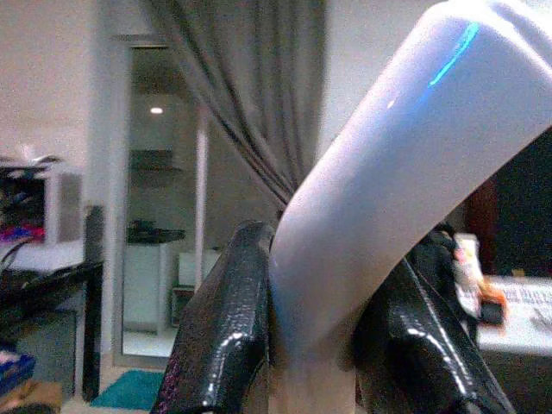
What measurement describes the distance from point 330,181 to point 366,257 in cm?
1.4

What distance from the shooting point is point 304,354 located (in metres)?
0.070

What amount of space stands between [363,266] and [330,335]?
0.66 inches

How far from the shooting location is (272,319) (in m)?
0.068

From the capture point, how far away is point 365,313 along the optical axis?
68 mm

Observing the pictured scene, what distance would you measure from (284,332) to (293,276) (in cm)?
1.3

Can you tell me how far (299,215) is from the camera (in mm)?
63

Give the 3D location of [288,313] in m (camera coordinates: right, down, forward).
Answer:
(0.002, 0.021, 0.066)

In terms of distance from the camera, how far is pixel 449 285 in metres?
0.879

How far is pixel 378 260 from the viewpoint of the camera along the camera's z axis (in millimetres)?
61

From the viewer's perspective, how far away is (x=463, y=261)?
0.893 meters

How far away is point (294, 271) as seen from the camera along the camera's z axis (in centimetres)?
6.3

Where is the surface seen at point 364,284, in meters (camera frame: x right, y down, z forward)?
(0.016, 0.014, 0.063)

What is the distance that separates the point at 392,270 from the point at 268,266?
24 mm

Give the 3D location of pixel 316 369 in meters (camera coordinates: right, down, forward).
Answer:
(0.008, 0.035, 0.073)

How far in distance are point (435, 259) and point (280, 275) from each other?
2.952ft

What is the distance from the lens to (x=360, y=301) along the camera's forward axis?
0.065 m
